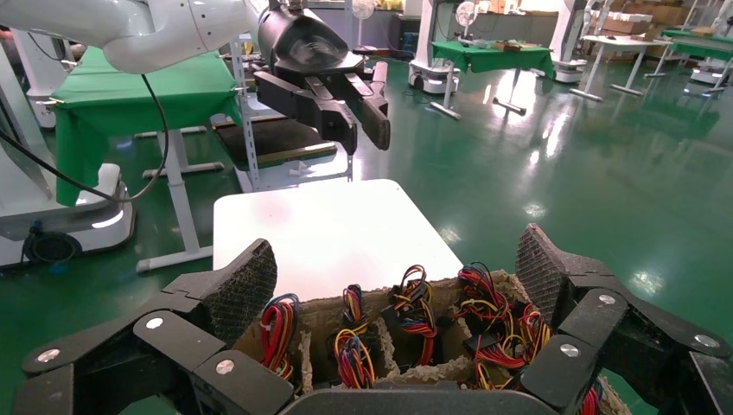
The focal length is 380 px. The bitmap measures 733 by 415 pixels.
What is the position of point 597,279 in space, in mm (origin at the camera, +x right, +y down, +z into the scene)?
(65, 19, 107)

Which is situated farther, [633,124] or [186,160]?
[633,124]

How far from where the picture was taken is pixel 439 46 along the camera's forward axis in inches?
138.89

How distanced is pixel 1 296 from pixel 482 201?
2391 millimetres

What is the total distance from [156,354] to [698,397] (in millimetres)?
112

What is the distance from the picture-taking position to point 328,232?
0.97 metres

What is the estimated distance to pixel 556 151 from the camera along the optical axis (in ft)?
9.63

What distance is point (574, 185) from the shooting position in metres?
2.50

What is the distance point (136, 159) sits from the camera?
2.63 metres

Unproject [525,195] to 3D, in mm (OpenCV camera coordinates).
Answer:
(991, -101, 2386)

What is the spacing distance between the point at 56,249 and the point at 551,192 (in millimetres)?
2682

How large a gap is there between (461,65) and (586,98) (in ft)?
5.79

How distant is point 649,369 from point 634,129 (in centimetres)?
408.4

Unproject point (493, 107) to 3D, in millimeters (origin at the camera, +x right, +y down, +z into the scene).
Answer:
(1247, -1038, 3746)

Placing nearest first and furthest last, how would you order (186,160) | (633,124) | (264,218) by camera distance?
(264,218) < (186,160) < (633,124)

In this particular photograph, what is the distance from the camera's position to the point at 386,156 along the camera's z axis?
9.241ft

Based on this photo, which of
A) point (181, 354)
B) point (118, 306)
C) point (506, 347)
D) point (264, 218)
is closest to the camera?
point (181, 354)

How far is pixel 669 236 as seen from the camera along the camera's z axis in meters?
2.07

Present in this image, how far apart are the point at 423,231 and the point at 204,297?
897 mm

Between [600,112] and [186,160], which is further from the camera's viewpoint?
[600,112]

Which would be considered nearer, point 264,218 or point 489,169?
point 264,218

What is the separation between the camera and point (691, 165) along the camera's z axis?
9.194 ft

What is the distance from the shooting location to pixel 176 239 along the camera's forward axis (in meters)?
1.87
